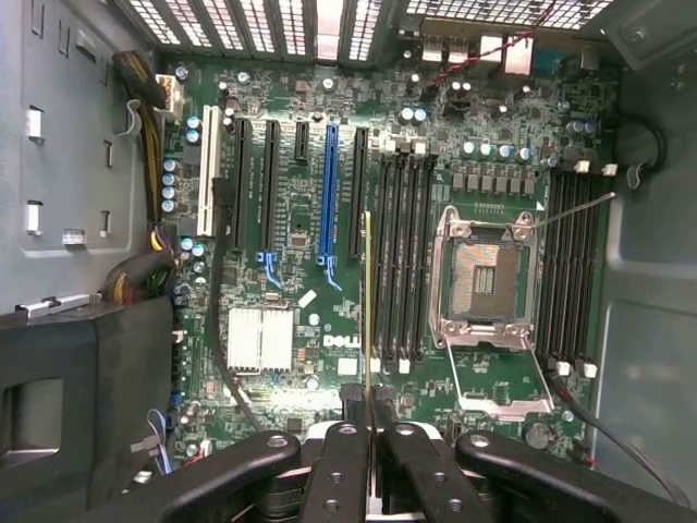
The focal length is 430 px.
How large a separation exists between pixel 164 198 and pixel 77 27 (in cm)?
11.4

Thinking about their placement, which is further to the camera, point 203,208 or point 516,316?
point 516,316

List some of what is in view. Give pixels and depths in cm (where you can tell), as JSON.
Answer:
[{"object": "motherboard", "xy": [294, 219], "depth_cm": 30.2}, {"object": "open processor socket", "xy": [480, 271], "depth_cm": 31.0}, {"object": "ram", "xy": [367, 294]}]

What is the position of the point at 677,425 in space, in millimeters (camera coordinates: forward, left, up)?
(248, -193, -93)

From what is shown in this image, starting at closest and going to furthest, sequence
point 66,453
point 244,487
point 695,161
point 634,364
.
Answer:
point 244,487
point 66,453
point 695,161
point 634,364

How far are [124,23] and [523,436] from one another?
0.379 meters

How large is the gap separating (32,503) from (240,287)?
0.163 meters

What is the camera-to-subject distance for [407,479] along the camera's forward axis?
87 mm

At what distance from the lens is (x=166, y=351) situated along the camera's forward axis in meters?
0.266

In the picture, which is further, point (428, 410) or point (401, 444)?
point (428, 410)

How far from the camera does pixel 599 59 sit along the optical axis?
0.292 meters

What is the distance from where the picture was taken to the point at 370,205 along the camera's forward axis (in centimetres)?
30.4

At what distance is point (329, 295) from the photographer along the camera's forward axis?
1.006ft

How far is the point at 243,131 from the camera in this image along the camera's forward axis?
0.291m

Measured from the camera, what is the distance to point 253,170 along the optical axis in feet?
0.977

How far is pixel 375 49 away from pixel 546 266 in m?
0.192

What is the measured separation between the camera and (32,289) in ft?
0.583

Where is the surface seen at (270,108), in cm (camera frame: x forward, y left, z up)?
(29.7, 5.3, 11.0)
